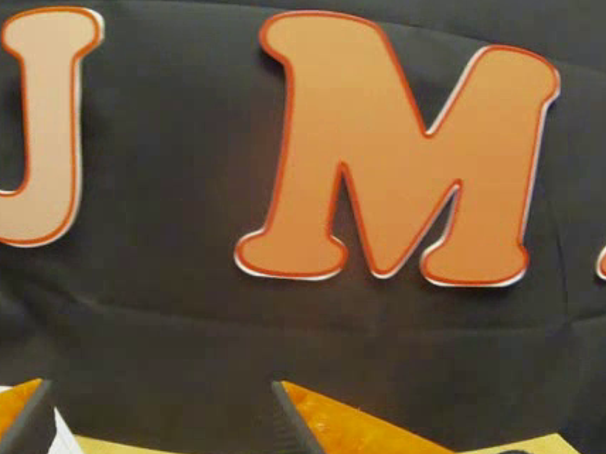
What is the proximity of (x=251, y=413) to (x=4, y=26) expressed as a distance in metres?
0.650

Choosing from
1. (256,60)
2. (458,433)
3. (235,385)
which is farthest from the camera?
(458,433)

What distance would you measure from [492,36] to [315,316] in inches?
17.49

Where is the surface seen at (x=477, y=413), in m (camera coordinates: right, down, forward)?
(0.304, 0.335, 0.637)

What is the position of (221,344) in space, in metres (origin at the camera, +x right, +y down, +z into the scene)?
(-0.090, 0.162, 0.527)

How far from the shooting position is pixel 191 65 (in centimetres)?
44.7

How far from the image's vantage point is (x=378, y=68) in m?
0.476

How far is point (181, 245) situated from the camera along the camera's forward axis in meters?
0.488

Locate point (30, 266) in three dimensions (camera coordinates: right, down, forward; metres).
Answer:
(-0.323, 0.063, 0.474)

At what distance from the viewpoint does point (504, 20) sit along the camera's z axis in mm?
495

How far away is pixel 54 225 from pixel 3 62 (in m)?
0.235

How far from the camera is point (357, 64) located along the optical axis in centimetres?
47.1

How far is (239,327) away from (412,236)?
0.763 feet

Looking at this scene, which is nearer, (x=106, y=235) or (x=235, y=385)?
(x=106, y=235)

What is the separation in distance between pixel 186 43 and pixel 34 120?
0.202m

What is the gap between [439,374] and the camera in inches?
23.44

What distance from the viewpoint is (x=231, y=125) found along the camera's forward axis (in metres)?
0.467

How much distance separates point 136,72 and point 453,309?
0.507 meters

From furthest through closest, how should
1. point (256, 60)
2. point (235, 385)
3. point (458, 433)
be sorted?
point (458, 433) → point (235, 385) → point (256, 60)

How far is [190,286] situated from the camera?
19.72 inches

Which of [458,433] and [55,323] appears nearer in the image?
[55,323]

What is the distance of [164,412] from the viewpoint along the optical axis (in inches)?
21.87
